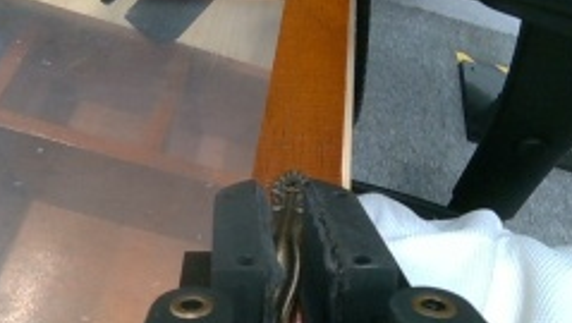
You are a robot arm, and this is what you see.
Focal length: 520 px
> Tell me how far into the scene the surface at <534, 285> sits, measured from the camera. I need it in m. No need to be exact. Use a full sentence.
Looking through the camera, the surface at <534, 285> is about 0.31 m away.
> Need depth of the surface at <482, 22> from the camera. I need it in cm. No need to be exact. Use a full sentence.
Seen from the camera, the surface at <482, 22> lies at a depth of 176 cm.
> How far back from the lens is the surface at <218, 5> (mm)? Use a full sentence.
Along the camera's viewing axis, the surface at <218, 5> is 200 mm out.
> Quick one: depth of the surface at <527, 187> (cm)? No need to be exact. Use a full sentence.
The z-distance from the camera to the surface at <527, 187> is 49 cm.
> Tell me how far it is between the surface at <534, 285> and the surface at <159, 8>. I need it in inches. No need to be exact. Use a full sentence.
The distance of the surface at <534, 285> from the surface at <159, 8> is about 10 in.
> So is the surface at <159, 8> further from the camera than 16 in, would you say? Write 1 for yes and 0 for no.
0
